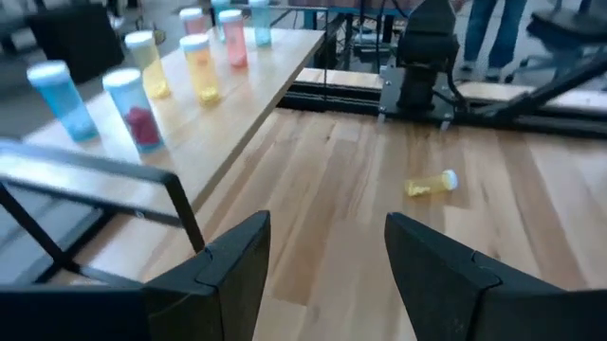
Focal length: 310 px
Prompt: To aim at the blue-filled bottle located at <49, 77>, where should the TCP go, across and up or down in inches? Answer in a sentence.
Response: 8.1 inches to the left and 1.8 inches up should do it.

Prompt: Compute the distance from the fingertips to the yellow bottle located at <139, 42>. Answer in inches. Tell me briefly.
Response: Around 11.3 inches to the yellow bottle located at <139, 42>.

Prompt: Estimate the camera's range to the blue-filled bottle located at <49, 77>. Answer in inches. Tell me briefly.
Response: Looks like 9.2 inches.

